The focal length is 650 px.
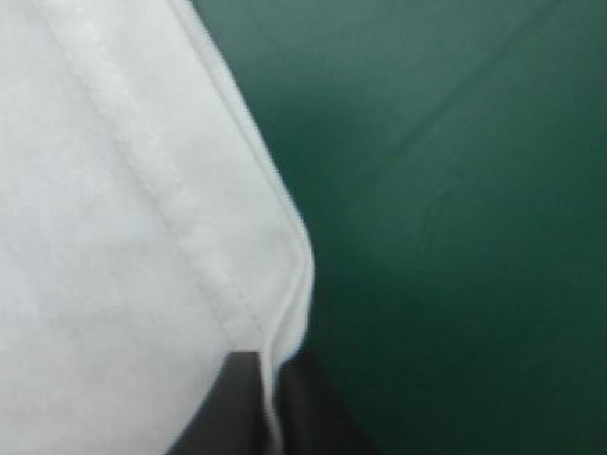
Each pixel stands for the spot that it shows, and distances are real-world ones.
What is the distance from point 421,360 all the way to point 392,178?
33 mm

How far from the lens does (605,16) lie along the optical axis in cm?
10.7

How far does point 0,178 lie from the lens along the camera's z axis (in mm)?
119

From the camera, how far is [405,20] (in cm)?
10.7

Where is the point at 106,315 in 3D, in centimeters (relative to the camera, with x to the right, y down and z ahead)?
(-3.8, 1.7, 12.3)

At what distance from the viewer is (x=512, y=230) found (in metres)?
0.11

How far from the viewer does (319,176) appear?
11.2cm

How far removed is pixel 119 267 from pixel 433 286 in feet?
0.19

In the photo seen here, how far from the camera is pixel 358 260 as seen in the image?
0.12 metres

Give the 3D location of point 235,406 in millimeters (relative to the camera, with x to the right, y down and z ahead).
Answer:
(-10, 26, 94)

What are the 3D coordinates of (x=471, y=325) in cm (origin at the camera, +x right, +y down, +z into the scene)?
(2.9, 1.7, 11.7)

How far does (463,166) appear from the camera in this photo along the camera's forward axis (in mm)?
112

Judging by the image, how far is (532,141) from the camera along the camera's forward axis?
0.364 ft

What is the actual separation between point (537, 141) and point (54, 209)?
8.6 centimetres

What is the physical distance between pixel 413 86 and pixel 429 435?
0.06 m

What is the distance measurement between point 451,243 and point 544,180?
0.060ft

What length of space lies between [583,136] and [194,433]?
0.256ft

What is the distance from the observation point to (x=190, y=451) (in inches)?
3.25
